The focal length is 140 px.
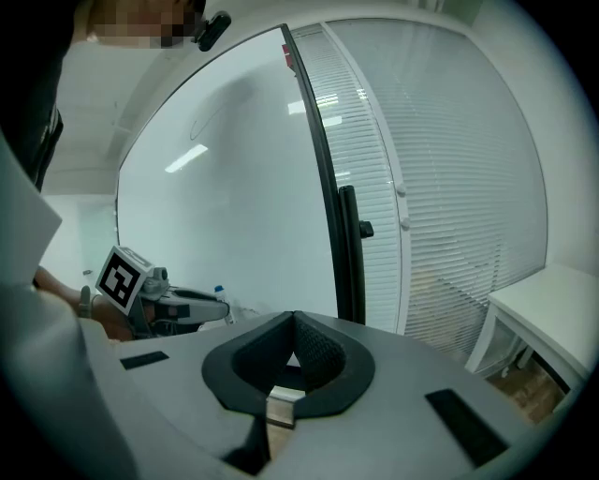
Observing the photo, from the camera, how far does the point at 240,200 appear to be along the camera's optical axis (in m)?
0.223

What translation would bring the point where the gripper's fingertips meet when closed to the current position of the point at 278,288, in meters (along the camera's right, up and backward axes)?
(-0.026, -0.024, -0.115)

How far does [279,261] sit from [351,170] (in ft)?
1.286

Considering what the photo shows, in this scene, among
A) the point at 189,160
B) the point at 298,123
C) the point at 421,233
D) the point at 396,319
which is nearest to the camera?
the point at 298,123

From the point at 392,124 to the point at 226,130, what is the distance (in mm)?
522

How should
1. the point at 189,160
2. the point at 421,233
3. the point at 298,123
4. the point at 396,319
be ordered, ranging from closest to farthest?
the point at 298,123 → the point at 189,160 → the point at 421,233 → the point at 396,319

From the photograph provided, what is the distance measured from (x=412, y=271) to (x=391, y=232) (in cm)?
15.9

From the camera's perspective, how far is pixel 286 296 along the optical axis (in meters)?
0.220

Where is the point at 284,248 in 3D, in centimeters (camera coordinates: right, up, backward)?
(-2.1, -1.3, -21.2)

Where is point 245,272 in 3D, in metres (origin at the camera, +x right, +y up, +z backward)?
(-0.092, -0.055, -0.235)

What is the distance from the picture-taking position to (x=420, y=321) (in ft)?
1.328

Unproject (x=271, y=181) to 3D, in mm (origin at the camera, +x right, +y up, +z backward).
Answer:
(-41, 90, -205)

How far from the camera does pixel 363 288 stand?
0.174m

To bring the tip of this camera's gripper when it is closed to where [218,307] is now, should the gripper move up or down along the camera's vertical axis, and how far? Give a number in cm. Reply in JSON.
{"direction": "down", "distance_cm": 4.6}

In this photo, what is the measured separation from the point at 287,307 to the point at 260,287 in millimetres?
57

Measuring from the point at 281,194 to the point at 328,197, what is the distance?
71 millimetres

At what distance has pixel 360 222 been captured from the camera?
0.573 feet

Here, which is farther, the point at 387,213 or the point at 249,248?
the point at 387,213

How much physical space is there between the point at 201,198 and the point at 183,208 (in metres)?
0.067

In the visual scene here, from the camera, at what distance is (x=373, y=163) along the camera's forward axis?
1.311ft

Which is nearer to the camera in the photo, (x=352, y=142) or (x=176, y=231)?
(x=176, y=231)

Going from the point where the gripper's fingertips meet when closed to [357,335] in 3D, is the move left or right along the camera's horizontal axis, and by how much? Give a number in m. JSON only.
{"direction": "right", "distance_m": 0.037}

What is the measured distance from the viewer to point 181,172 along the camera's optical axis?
0.259m

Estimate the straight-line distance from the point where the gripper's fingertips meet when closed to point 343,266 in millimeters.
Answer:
105

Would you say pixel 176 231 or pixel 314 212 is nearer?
pixel 314 212

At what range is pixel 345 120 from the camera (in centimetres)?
40.0

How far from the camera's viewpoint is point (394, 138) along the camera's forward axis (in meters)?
0.362
